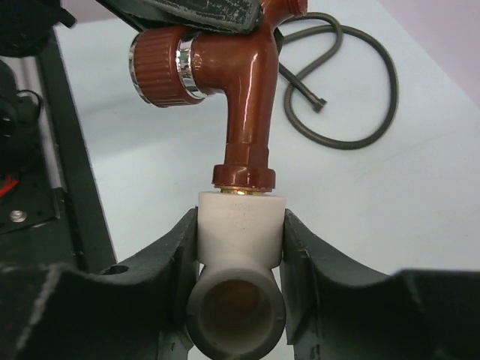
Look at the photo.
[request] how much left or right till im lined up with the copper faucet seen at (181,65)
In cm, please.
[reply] 2.6 centimeters left
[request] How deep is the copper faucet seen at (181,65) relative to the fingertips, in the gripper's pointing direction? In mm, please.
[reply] ~40 millimeters
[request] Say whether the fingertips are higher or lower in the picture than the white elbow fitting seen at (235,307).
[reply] Higher
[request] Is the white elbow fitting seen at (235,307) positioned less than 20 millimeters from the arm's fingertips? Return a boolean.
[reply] False
